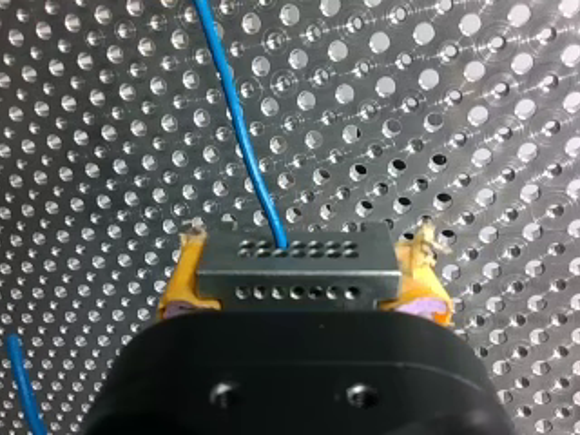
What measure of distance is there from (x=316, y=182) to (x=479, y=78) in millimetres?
94

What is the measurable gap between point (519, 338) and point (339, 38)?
0.181 meters

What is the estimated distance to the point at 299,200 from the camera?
0.970 ft

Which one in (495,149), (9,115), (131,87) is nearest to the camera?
(495,149)

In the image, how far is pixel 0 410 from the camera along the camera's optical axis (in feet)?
1.487

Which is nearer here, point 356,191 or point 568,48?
point 568,48

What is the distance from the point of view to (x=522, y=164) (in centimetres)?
25.4

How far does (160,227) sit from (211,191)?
4.5 cm

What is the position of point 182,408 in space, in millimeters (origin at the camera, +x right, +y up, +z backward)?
(-14, -25, -71)

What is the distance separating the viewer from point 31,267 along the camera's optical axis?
0.382m

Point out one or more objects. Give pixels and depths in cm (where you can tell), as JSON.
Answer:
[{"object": "blue cable", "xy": [243, 136]}, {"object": "grey connector", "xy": [294, 270], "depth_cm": 11.2}]

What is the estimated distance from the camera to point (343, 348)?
81 millimetres

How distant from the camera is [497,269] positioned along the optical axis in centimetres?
27.8

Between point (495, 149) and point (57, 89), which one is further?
point (57, 89)

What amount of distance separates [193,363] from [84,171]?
280 mm

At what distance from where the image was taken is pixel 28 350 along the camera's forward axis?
41.3 centimetres

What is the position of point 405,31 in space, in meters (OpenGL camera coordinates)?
(0.052, 0.084, -0.248)

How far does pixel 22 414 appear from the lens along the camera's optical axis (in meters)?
0.446
